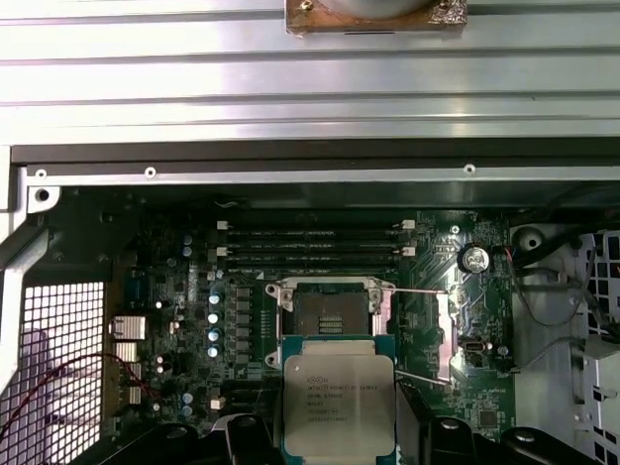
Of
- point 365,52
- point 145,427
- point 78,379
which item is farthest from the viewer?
point 365,52

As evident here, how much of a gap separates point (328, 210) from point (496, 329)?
0.162 metres

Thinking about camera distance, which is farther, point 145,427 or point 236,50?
point 236,50

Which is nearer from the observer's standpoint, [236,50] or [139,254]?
[139,254]

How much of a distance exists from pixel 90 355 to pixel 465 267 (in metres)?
0.275

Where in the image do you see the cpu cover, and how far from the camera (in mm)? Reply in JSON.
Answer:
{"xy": [446, 332], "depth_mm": 305}

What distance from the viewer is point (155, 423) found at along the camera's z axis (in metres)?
0.304

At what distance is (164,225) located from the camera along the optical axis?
32.2cm

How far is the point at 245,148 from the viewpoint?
169 mm

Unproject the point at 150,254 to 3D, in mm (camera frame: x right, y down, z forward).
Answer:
(-130, 18, 319)

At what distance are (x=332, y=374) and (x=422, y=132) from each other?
0.828 ft

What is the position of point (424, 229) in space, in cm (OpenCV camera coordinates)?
(9.1, -0.2, 31.3)

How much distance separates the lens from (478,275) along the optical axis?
1.012 ft

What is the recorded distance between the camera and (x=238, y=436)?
9.9cm

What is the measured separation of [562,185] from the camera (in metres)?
0.179

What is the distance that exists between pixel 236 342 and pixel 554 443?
24.5 cm

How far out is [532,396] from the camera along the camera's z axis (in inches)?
12.29

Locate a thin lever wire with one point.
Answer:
(418, 290)

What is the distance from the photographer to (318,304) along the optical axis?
1.013 feet
